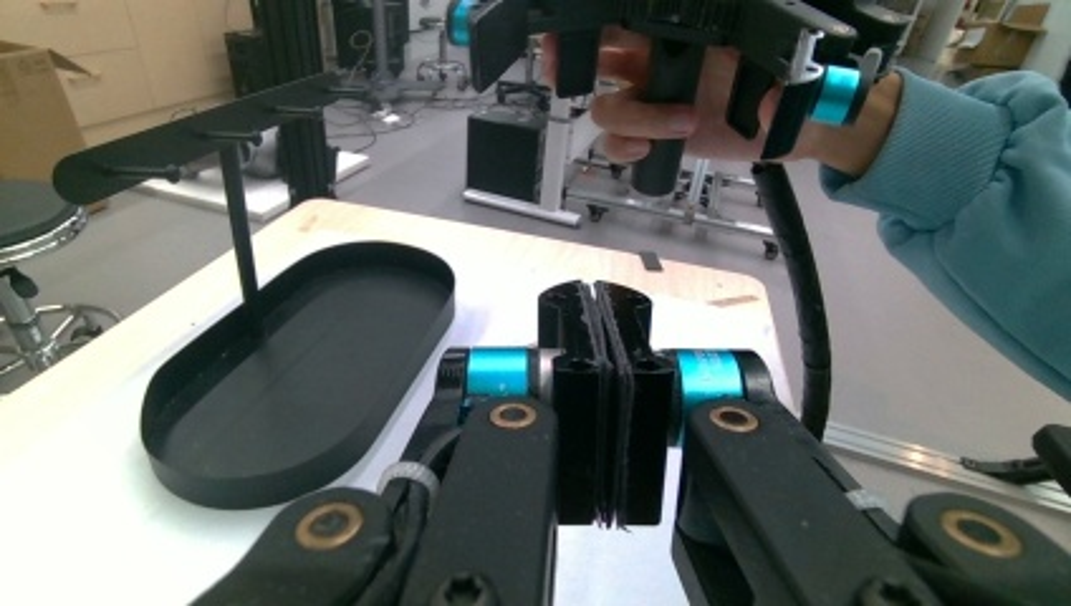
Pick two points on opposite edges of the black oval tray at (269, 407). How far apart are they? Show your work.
Actual size ~ 28.5 cm
Edges: (165, 483), (448, 271)
Size in pixels = sqrt((448 - 165)**2 + (483 - 271)**2) = 354 px
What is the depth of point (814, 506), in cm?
5.3
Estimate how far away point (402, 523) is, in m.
0.057
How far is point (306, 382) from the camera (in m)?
0.421
